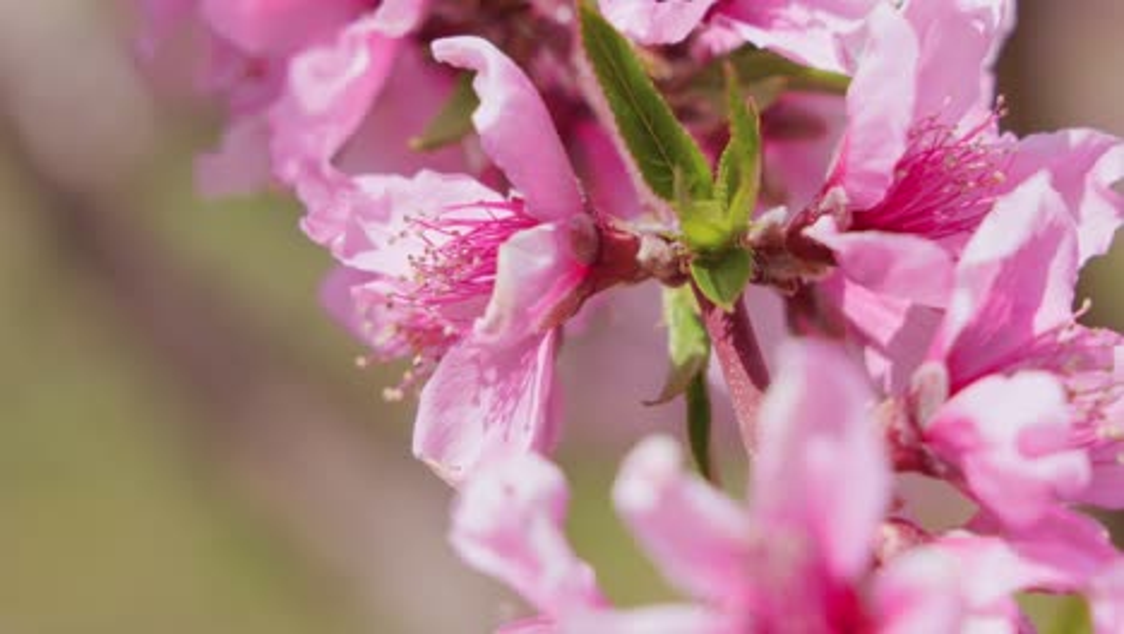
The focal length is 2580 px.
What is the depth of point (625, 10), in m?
0.205
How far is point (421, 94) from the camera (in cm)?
25.7
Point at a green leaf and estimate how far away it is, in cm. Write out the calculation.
Pixel: (740, 157)
Edges: (731, 66), (738, 234)
Span in the image = √((738 - 731)² + (234 - 66)²) = 168 px
Actual span ≈ 1.3 cm
Distance from the camera = focal length · actual span / span in the image = 2580 · 1.3 / 168 = 20.0 cm
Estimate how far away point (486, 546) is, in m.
0.167
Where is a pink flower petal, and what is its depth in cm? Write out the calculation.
Pixel: (822, 457)
Edges: (805, 342), (836, 577)
Span in the image = √((836 - 805)² + (577 - 342)²) = 237 px
Actual span ≈ 1.4 cm
Distance from the camera = focal length · actual span / span in the image = 2580 · 1.4 / 237 = 15.2 cm
